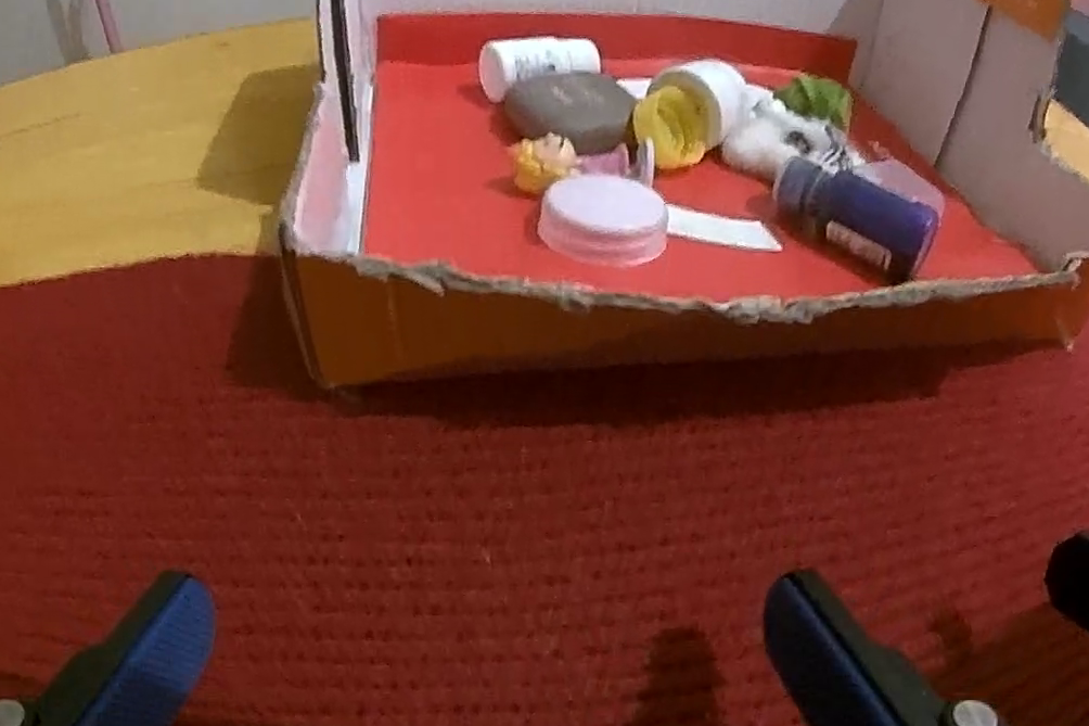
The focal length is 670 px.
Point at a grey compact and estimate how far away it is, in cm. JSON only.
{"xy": [568, 111], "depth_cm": 22.9}
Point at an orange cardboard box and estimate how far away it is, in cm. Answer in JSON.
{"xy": [596, 328], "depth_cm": 13.8}
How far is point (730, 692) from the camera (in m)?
0.119
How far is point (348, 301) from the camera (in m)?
0.138
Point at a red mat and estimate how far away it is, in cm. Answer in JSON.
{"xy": [379, 501], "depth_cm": 14.8}
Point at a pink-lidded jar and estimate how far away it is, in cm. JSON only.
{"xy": [603, 216], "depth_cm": 19.0}
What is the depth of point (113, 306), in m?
0.190
